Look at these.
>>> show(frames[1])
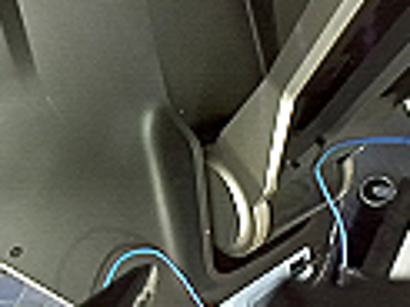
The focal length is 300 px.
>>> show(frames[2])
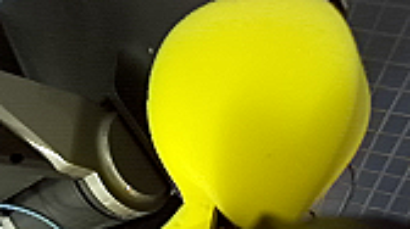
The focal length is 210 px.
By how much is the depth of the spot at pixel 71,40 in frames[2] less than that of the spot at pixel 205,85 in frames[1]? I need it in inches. 4 inches.
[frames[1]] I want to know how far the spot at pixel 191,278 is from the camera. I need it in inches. 14 inches.
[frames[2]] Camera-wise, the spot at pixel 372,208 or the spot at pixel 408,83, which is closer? The spot at pixel 408,83.
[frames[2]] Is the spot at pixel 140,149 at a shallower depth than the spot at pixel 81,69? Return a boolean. True
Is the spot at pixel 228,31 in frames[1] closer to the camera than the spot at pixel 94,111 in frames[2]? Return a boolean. False
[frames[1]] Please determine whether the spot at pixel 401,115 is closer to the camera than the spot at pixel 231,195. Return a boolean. False
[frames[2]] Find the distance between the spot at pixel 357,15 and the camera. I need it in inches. 17 inches.
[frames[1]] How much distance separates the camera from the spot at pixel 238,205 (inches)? 11 inches.
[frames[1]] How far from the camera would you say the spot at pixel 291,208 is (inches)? 13 inches.
